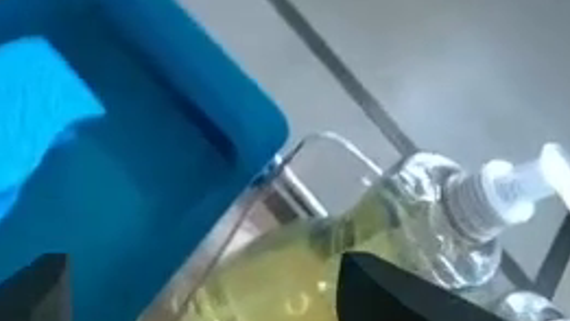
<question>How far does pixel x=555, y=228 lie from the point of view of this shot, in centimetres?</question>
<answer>227.2 centimetres.</answer>
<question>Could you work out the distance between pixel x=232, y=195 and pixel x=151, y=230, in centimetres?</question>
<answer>6.0 centimetres.</answer>
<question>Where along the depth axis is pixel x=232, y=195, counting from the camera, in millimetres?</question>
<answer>450 millimetres.</answer>
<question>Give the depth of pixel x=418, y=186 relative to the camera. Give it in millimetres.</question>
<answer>310 millimetres.</answer>
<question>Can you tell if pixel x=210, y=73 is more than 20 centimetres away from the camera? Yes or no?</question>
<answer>Yes.</answer>
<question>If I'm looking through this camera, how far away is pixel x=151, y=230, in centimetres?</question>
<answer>46.0 centimetres.</answer>
